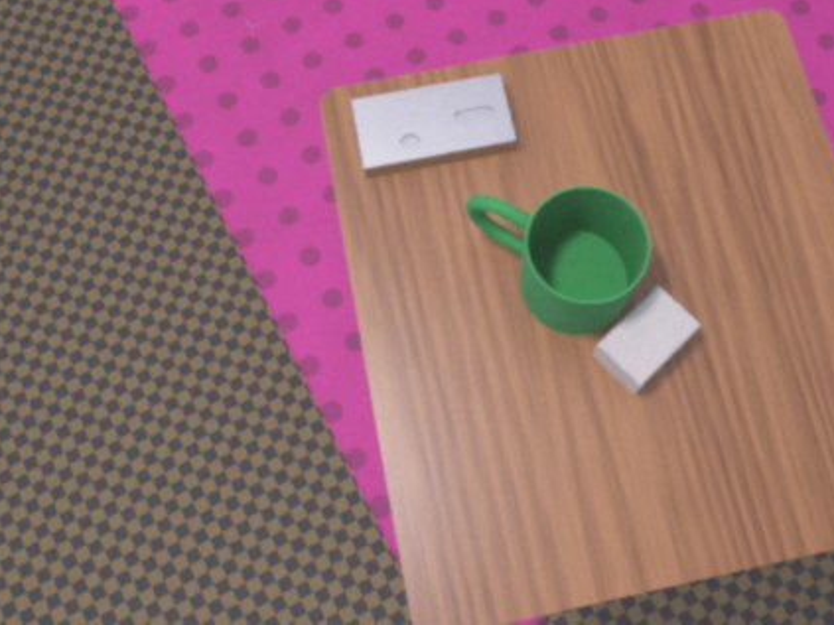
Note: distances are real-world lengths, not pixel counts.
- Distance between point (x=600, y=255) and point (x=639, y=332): 0.06 meters
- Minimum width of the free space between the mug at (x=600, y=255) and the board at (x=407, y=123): 0.05 meters
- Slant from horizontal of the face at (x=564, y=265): 0 deg
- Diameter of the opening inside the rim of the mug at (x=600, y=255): 0.07 meters
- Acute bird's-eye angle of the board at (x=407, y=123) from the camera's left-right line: 11 deg
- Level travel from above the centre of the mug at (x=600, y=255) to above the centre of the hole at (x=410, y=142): 0.14 meters
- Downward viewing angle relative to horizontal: 74 deg
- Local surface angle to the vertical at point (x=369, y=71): 89 deg
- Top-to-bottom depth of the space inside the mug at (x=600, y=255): 0.07 meters
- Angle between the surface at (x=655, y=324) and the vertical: 90 deg
